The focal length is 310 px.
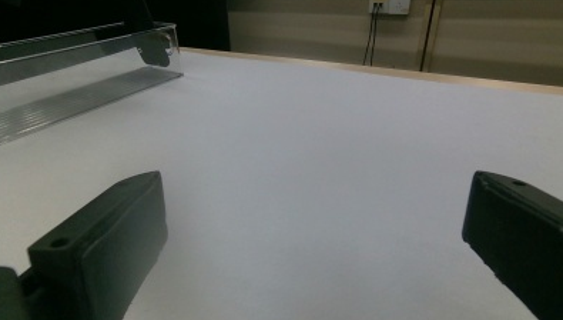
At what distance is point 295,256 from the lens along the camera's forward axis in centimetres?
17.8

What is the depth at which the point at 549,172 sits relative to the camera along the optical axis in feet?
0.747

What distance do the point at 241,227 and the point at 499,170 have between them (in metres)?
0.199

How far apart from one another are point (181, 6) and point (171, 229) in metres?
1.317

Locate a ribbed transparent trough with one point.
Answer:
(71, 76)

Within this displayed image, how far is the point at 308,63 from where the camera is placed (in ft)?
1.831

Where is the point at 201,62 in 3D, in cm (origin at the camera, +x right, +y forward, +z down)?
(-13.8, 53.7, -16.9)

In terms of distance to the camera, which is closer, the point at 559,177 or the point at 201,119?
the point at 559,177

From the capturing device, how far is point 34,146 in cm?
30.6

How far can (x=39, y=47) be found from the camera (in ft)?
1.275

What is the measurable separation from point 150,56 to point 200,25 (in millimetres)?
1054

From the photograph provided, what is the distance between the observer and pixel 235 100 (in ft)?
1.250

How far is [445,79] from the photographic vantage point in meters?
0.462

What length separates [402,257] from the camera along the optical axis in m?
0.173

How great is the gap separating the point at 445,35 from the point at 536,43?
0.334 m

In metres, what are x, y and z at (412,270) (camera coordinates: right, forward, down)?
(0.071, 0.165, 0.060)

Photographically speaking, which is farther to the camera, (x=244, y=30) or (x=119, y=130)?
(x=244, y=30)

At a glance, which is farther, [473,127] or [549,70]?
[549,70]
